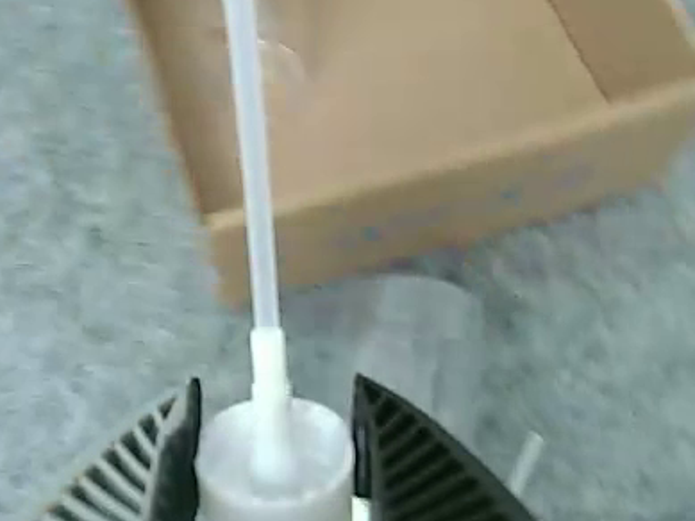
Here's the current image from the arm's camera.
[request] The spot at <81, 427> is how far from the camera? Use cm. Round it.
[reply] Somewhere near 25 centimetres.
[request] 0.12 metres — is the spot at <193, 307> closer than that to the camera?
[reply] No.
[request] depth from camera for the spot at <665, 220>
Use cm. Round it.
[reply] That's 29 centimetres.
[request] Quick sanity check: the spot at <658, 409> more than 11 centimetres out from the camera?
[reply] Yes.
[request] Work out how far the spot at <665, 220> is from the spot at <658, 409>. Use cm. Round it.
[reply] They're about 7 centimetres apart.
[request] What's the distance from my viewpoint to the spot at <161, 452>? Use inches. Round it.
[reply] Looks like 4 inches.
